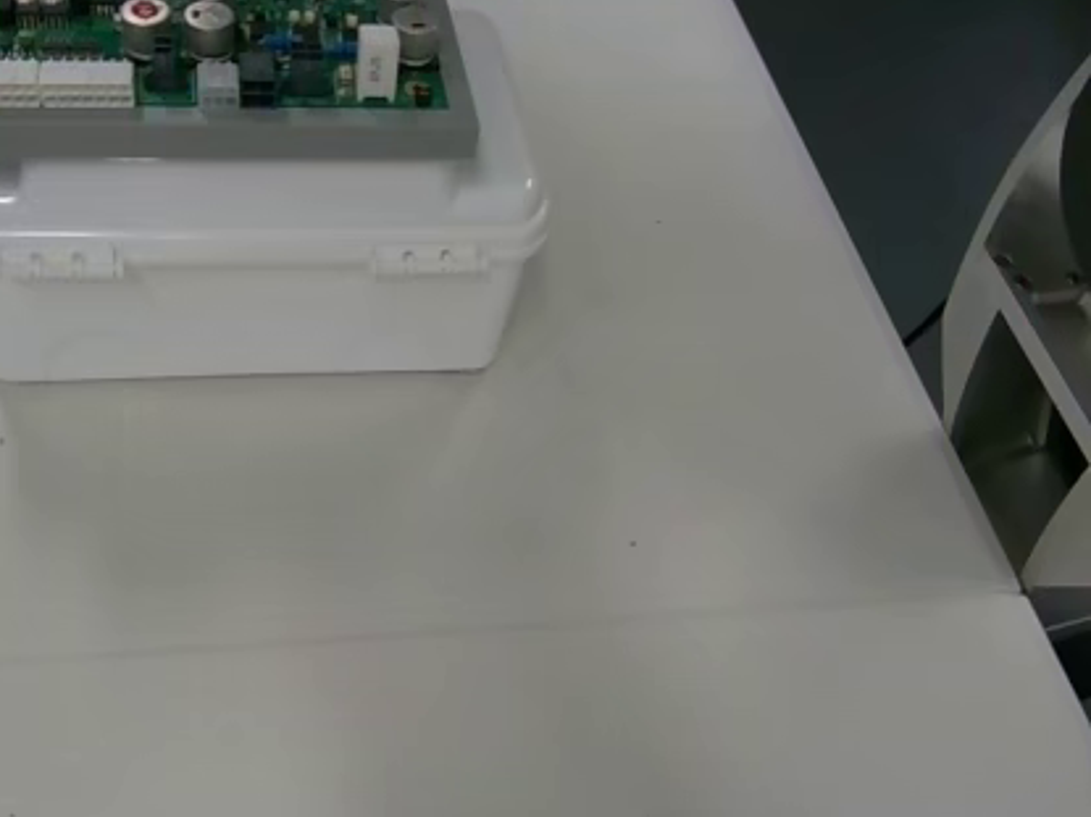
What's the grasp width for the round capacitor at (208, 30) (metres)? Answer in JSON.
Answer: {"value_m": 0.018}
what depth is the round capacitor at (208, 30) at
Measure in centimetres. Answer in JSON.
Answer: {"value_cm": 37.6}
